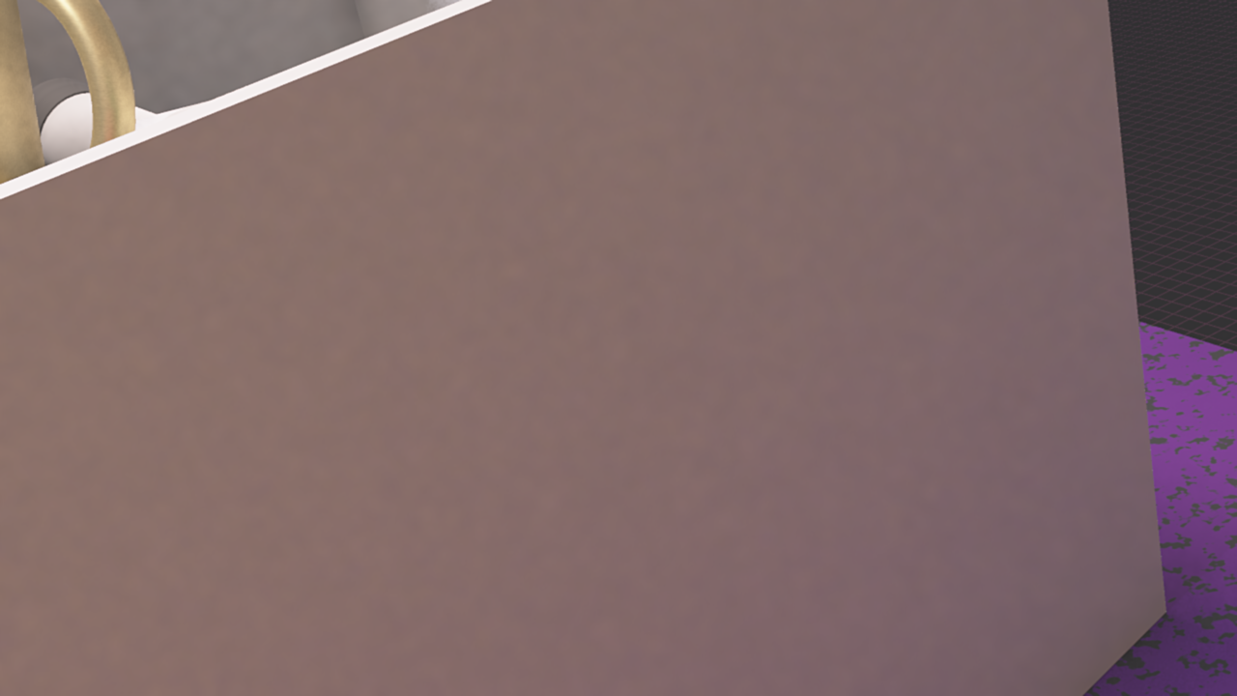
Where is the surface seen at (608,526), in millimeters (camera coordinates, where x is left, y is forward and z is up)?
(2, 292, -32)

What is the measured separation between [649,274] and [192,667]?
10.3 centimetres

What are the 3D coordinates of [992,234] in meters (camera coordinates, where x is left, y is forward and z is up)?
(-0.081, 0.358, 0.025)

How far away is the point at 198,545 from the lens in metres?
0.236

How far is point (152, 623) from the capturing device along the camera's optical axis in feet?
0.764

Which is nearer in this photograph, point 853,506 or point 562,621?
point 562,621

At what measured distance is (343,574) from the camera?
0.835 ft

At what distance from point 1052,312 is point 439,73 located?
0.603ft

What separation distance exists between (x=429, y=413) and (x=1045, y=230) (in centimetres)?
17.2

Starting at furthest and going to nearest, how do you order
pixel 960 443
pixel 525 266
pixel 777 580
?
pixel 960 443, pixel 777 580, pixel 525 266

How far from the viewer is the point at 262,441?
24.1cm

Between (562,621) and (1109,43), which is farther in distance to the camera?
(1109,43)

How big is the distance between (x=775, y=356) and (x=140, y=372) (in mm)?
131

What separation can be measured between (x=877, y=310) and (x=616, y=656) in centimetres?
9.0

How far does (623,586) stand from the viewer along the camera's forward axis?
0.975ft

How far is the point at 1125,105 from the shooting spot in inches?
141.29

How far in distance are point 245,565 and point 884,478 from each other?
0.497 feet

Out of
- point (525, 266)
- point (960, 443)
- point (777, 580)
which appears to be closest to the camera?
point (525, 266)

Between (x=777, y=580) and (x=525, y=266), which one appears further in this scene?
(x=777, y=580)

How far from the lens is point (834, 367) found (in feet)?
1.077

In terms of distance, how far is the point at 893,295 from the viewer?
33.8 cm

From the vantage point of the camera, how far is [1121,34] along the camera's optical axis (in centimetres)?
406.7

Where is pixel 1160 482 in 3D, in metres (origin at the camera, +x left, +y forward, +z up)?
(-0.164, 0.499, -0.041)
